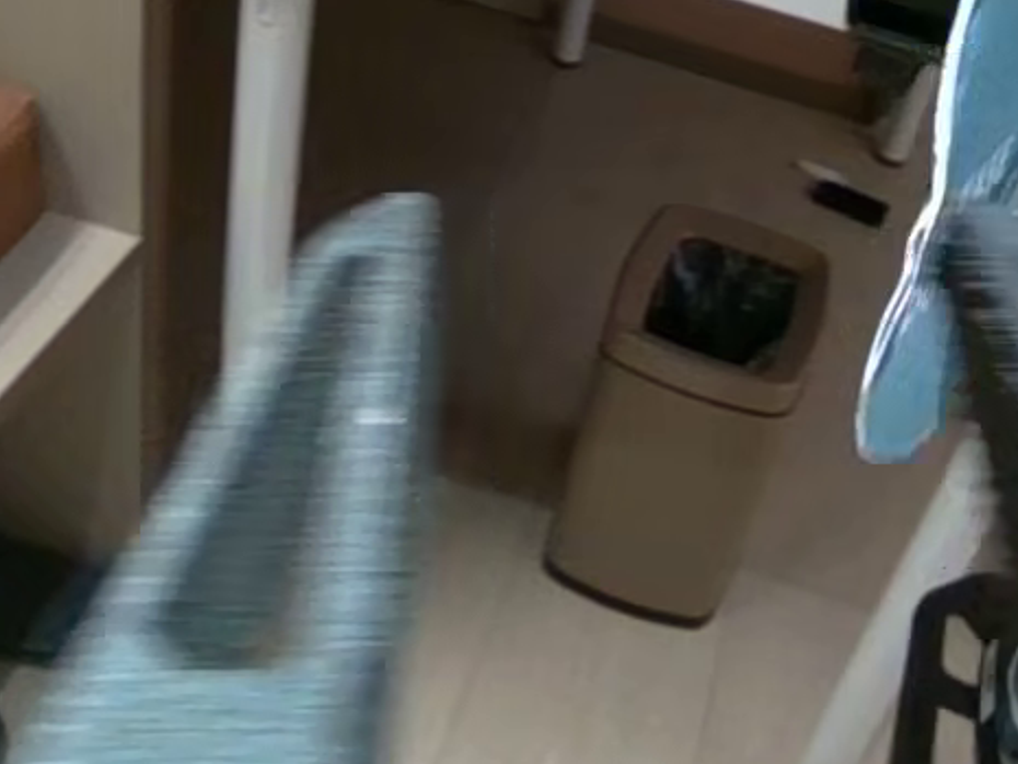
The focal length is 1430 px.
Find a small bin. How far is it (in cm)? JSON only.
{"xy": [741, 384], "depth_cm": 106.0}
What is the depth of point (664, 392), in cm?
108.0
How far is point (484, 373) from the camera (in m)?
1.40
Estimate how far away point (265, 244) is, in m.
0.86
